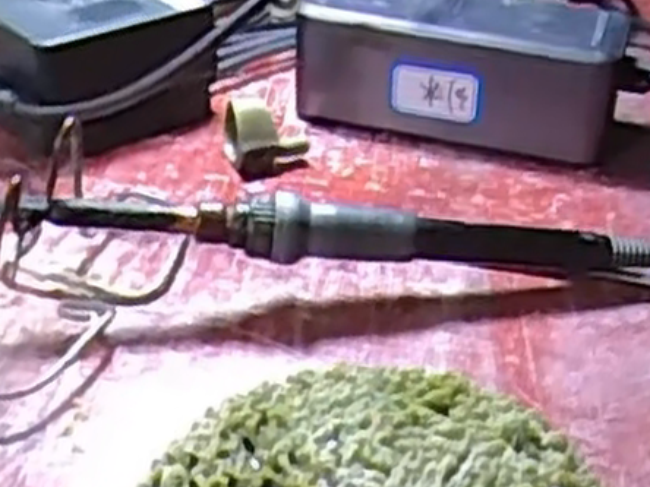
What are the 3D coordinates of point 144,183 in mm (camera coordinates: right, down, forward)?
(-67, -22, 426)

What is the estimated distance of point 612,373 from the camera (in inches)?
13.26

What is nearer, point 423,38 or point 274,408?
point 274,408

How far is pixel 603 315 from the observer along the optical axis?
1.186 ft

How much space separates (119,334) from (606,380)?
14.8 centimetres

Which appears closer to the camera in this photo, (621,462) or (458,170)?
(621,462)

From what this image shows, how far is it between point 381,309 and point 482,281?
0.039 meters

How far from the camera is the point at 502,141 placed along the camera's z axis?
448 mm

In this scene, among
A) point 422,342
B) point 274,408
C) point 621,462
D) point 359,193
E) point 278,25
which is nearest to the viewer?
point 274,408

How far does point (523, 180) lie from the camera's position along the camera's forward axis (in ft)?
1.424

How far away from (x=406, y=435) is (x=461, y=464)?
0.014m

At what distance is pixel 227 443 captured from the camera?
24.7 centimetres

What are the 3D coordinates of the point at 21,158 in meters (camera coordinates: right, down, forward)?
(-0.114, -0.032, 0.436)

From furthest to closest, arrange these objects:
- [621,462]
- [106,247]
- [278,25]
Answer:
[278,25]
[106,247]
[621,462]

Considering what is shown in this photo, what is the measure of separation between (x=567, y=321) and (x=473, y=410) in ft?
0.380

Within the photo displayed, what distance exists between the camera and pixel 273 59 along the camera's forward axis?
0.500 m

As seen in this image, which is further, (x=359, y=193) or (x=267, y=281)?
(x=359, y=193)

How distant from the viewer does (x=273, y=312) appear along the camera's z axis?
360 millimetres

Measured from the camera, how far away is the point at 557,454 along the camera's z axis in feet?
0.796

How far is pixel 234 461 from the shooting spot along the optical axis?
9.53 inches

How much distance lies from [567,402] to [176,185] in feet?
0.576

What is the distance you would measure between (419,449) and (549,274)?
0.489 ft

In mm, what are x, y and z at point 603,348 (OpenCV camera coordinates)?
(87, 33, 347)
